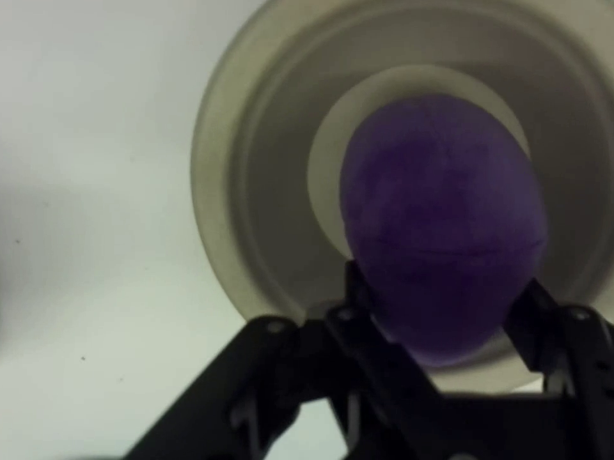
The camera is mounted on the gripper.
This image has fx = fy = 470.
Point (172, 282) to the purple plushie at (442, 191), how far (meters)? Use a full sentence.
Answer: The estimated distance from the purple plushie at (442, 191) to point (172, 282) is 0.14 meters.
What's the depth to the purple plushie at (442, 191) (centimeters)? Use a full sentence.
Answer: Relative to the camera, the purple plushie at (442, 191) sits at a depth of 13 centimeters.
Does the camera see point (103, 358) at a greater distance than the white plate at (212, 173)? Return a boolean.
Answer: True
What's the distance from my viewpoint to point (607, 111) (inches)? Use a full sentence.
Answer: The camera sees point (607, 111) at a depth of 6 inches.
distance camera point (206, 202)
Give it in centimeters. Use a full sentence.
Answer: In this image, the depth of point (206, 202) is roughly 17 centimeters.
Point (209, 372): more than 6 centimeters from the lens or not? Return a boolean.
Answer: True
